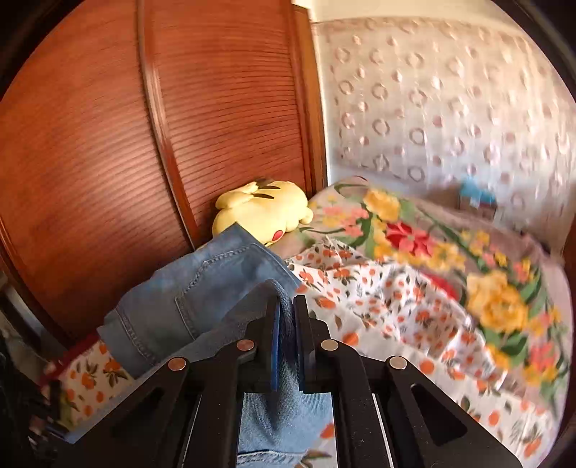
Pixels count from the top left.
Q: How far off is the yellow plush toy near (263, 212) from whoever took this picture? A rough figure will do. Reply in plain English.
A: The distance between the lens and the yellow plush toy near (263, 212) is 72 cm.
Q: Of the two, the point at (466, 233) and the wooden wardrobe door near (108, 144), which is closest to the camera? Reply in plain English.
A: Depth-wise, of the point at (466, 233) and the wooden wardrobe door near (108, 144), the nearer is the wooden wardrobe door near (108, 144).
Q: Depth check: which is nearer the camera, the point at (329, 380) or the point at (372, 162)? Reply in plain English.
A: Of the two, the point at (329, 380) and the point at (372, 162), the one nearest the camera is the point at (329, 380).
